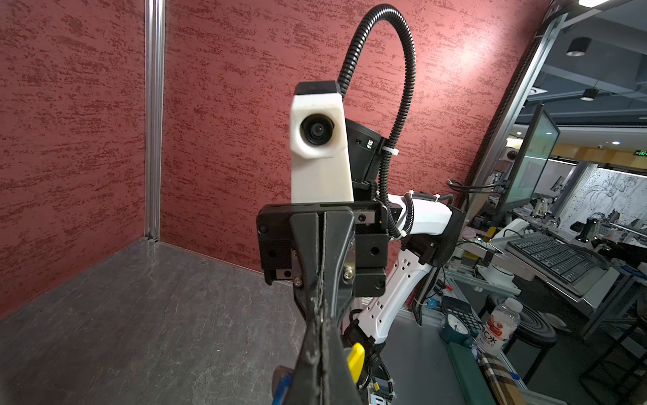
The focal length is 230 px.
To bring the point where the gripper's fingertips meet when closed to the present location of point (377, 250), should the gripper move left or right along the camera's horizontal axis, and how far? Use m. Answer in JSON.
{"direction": "right", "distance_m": 0.046}

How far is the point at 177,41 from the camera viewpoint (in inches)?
26.32

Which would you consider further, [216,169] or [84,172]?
[216,169]

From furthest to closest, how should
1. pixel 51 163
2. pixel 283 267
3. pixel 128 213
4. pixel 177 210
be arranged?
pixel 177 210 → pixel 128 213 → pixel 51 163 → pixel 283 267

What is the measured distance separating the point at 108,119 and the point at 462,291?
1524 mm

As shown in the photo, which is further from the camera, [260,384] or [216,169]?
[216,169]

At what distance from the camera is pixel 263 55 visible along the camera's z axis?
657 millimetres

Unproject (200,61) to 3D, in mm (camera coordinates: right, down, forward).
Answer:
(-360, -389, 679)

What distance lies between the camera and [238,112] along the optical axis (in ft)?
2.335

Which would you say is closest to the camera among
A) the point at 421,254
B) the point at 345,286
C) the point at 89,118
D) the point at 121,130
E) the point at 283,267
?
the point at 345,286

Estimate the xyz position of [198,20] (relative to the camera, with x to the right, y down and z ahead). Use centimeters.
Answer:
(-34.8, -48.0, 64.7)

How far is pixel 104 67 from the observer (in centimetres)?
55.9

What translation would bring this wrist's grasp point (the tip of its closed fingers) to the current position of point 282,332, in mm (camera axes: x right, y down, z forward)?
(-105, 283, 527)

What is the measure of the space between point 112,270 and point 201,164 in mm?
378

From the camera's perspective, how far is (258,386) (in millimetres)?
492

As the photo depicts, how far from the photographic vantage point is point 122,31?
0.581m

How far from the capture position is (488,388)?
60.3 centimetres

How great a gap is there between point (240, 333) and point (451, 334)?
25.36 inches

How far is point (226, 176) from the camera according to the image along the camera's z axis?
2.557ft

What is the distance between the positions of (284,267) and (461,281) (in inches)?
48.77

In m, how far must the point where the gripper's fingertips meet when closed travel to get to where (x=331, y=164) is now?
0.099

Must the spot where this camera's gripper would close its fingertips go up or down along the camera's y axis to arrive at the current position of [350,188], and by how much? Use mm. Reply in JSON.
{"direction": "up", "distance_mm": 60}

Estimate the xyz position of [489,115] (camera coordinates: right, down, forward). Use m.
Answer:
(0.482, -0.229, 0.648)

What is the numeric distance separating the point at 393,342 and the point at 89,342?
29.42 inches

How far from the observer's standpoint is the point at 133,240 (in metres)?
0.797

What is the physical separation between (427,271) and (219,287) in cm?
59.3

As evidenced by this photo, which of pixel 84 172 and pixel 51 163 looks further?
pixel 84 172
